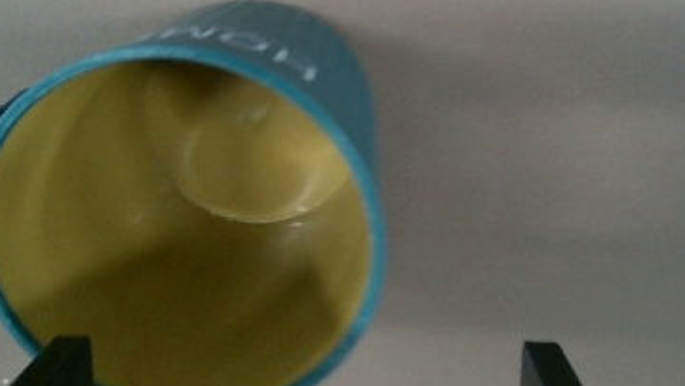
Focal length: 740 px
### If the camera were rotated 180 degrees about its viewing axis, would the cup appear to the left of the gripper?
no

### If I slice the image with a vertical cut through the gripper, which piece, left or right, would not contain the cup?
right

